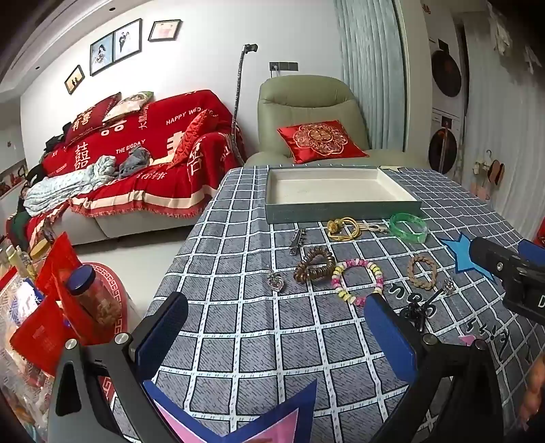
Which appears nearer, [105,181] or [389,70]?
[389,70]

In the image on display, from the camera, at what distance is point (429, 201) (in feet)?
1.291

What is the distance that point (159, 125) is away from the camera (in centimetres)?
133.0

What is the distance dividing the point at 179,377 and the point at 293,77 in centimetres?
165.6

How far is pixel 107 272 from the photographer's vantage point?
0.538 meters

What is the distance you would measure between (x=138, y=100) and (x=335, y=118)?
1.596m

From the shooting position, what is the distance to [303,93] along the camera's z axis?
1.219 m

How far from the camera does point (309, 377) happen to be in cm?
14.3

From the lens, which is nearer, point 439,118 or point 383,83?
point 383,83

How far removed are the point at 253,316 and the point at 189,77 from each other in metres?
2.016

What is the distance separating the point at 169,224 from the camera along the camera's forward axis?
1137mm

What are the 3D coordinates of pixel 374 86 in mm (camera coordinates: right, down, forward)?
(712, -1048, 1112)

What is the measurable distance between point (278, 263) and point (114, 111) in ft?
6.368

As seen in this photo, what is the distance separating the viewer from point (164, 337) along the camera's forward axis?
0.075 metres

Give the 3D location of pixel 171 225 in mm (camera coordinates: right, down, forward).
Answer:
(-616, -44, 1151)

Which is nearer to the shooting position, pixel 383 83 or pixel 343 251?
pixel 343 251

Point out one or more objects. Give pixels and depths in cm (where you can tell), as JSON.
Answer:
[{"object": "checked tablecloth", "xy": [238, 340], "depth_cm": 17.9}, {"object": "red sofa throw", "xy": [136, 143], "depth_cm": 132.6}, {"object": "silver pendant", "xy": [277, 280], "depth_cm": 23.8}, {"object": "empty tray", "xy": [337, 208], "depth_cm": 32.7}, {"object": "jar", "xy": [90, 296]}]

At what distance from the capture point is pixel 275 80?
1.216 m
